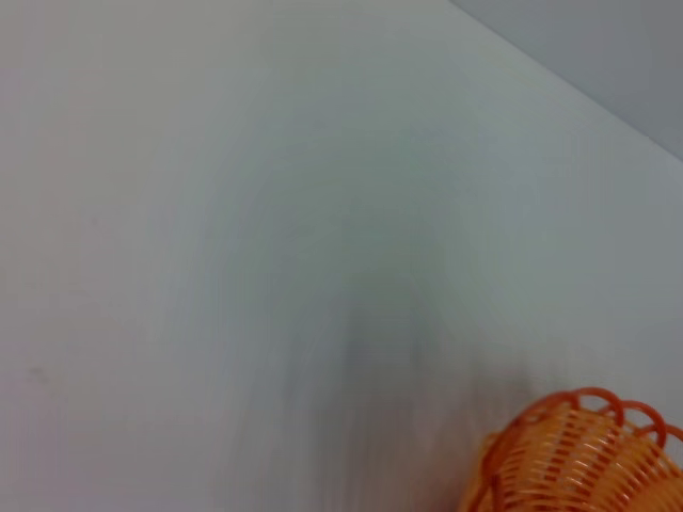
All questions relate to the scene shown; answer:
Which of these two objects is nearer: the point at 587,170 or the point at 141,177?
the point at 141,177

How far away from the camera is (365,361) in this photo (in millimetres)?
232

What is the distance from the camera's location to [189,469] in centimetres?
18.3

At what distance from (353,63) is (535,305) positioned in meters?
0.14

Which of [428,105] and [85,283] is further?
[428,105]

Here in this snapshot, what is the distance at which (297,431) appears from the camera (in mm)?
207

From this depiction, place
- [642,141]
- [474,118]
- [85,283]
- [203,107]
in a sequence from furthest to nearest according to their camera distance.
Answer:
[642,141] → [474,118] → [203,107] → [85,283]

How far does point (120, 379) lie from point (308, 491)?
6.9 centimetres

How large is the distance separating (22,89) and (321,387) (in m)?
0.13

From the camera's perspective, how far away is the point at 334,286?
23.4 cm

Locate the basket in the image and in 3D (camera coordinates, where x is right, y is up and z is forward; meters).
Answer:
(577,459), at (0.090, -0.074, 0.243)

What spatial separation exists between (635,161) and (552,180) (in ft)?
0.33

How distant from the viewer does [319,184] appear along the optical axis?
244mm

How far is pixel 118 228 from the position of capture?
0.19 meters

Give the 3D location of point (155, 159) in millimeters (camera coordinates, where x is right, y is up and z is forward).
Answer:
(-56, 31, 205)

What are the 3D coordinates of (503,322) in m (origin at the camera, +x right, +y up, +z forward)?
(0.074, -0.028, 0.285)

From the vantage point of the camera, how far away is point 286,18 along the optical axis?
0.26m

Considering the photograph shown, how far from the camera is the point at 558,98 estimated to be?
37.3 cm
